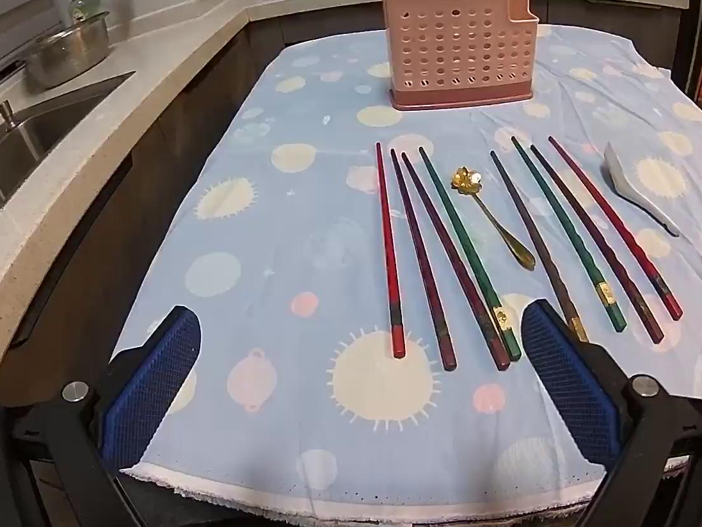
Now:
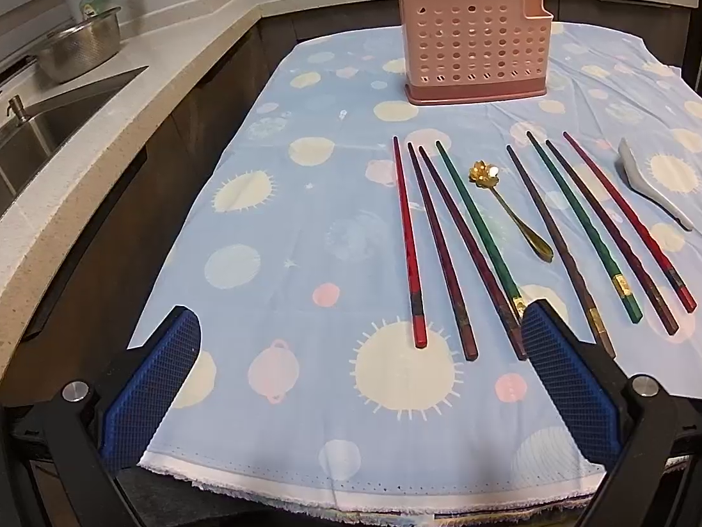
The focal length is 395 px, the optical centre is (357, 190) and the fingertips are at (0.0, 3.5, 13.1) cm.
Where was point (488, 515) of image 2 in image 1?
[467, 525]
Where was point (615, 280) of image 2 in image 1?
[599, 288]
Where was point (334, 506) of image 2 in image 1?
[312, 515]
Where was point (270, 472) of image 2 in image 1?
[248, 480]
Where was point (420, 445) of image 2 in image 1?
[396, 455]
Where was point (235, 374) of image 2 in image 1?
[214, 382]
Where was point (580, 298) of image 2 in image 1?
[562, 307]
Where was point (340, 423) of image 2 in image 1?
[316, 433]
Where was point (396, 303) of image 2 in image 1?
[374, 312]
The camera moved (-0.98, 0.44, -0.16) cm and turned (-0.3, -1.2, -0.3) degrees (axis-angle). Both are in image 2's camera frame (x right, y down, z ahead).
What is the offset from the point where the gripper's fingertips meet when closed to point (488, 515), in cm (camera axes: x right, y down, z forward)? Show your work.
Same point in image 1: (467, 525)
Lens distortion: too large to triangulate
Depth by eye ≈ 14.5 cm
Right of the camera ≈ 6.9 cm
Down from the camera ≈ 17.0 cm
From the fingertips = (right, down, depth) − fingertips = (6.9, 17.0, 14.5) − (0.0, 3.5, 13.1) = (6.9, 13.5, 1.4) cm
Between the fingers? no
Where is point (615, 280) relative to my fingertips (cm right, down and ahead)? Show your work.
Same point in image 1: (599, 288)
Lens distortion: too large to triangulate
Depth by eye ≈ 23.5 cm
Right of the camera ≈ 18.7 cm
Down from the camera ≈ 6.5 cm
From the fingertips = (right, down, depth) − fingertips = (18.7, 6.5, 23.5) − (0.0, 3.5, 13.1) = (18.7, 3.0, 10.4) cm
Between the fingers? no
